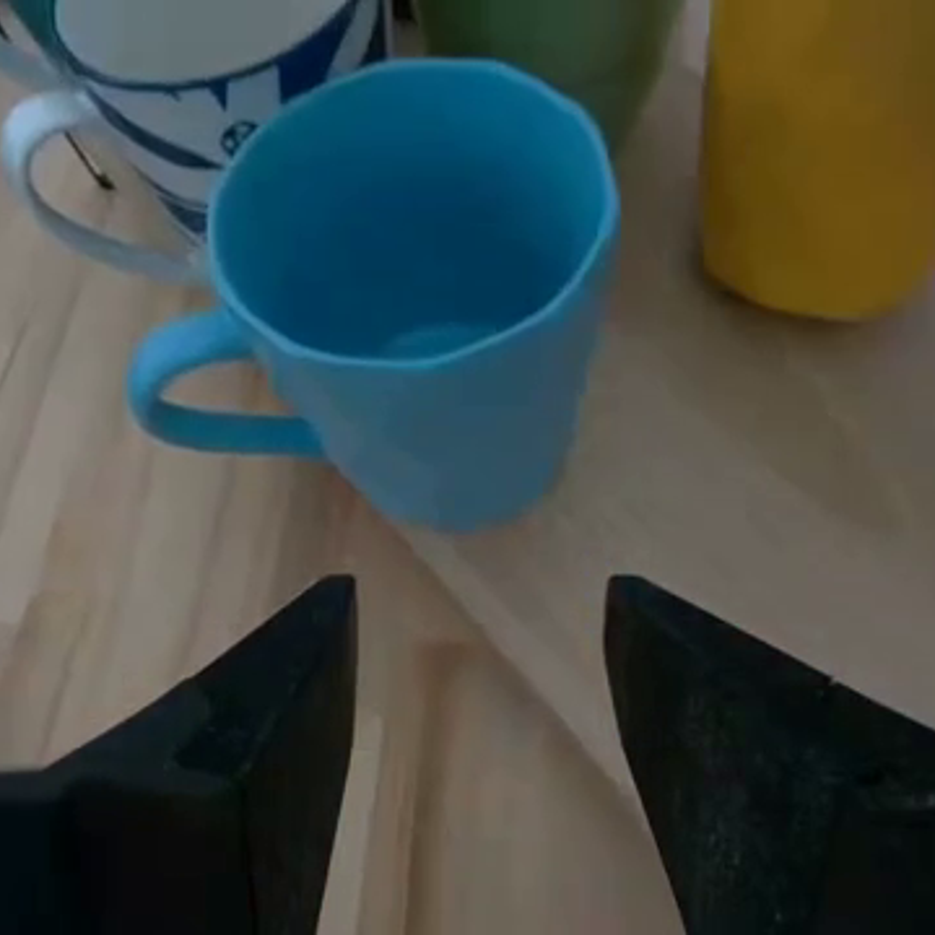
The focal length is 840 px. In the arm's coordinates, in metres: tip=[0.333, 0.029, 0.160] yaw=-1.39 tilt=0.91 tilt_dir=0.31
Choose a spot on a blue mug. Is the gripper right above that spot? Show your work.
Blue mug: pixel (414, 289)
Going straight down, the gripper lands at: (541, 824)
Error right in the picture ≈ -0.024 m
Error up in the picture ≈ 0.131 m
Picture right, in the arm's axes = (cos(yaw), sin(yaw)) = (cos(-1.39), sin(-1.39)) = (0.180, -0.984)
Picture up, in the arm's axes = (-sin(yaw), cos(yaw)) = (0.984, 0.180)
Move = error right · picture right + error up · picture up = -0.024 · (0.180, -0.984) + 0.131 · (0.984, 0.180) = (0.125, 0.047) m
Goal = tip + move = (0.333, 0.029) + (0.125, 0.047) = (0.458, 0.076) m
Distance to move = √(0.125² + 0.047²) = 0.134 m
Lined up (within 0.02 m)? 0.134 ≥ 0.02, so no
